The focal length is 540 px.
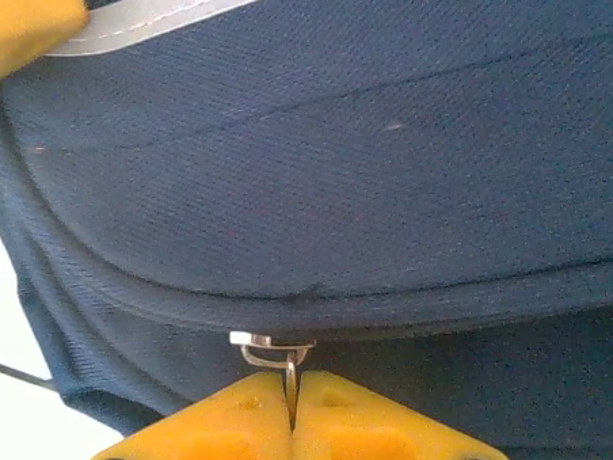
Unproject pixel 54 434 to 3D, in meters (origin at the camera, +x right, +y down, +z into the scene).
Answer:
(-0.088, 0.071, 0.184)

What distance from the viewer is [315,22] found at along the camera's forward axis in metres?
0.082

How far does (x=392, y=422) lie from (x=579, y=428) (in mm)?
53

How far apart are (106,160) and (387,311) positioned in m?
0.054

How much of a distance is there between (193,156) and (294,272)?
0.026m

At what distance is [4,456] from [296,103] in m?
0.174

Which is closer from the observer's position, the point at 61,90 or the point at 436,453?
the point at 436,453

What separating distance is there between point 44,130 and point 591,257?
9.5 cm

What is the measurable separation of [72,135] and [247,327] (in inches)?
1.80

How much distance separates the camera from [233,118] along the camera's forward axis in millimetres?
86

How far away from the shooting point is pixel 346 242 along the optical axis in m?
0.090

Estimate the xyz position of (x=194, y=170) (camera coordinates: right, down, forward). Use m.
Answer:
(-0.019, -0.010, 0.088)

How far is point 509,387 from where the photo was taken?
0.107 meters

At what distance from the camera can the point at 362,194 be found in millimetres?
87

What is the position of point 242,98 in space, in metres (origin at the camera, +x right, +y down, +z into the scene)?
(-0.010, -0.021, 0.085)

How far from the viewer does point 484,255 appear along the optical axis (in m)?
0.087

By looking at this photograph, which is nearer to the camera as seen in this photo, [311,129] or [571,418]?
[311,129]

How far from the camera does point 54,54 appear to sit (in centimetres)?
8.9

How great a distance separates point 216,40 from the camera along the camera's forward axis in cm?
8.4

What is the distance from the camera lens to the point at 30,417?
0.185 m

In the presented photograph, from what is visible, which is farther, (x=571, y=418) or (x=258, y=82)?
(x=571, y=418)
